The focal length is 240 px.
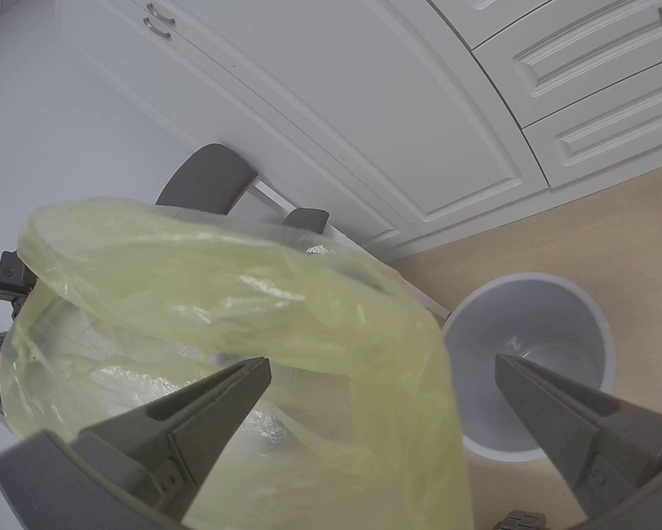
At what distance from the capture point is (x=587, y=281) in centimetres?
32.5

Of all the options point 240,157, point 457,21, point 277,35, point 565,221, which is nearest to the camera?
point 457,21

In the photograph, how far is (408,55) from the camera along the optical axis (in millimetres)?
320

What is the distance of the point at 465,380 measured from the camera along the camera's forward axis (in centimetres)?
32.6

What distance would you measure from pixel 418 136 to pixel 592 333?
470 millimetres

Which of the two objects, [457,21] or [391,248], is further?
[391,248]

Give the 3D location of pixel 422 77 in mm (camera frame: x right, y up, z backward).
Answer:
(155, 338, -343)

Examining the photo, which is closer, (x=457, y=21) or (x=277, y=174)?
(x=457, y=21)

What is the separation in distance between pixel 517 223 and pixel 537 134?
278 mm

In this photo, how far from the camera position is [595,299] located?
0.978 ft

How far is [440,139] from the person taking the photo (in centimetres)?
43.9

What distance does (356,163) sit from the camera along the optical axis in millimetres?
586

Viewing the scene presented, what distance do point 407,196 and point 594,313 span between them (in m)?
0.52

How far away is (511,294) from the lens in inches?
11.24

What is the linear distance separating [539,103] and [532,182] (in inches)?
7.74

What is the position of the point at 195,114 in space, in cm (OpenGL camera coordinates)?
(-42.4, 43.0, -61.7)

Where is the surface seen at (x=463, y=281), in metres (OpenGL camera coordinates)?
(0.364, -0.051, -0.616)

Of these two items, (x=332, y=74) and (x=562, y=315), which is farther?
(x=332, y=74)

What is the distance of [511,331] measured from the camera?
0.34 meters

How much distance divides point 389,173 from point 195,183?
0.57 m

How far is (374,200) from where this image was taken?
68.0 centimetres

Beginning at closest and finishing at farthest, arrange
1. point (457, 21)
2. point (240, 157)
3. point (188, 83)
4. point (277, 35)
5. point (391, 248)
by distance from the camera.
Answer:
point (457, 21)
point (277, 35)
point (188, 83)
point (240, 157)
point (391, 248)

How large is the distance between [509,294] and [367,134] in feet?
1.43
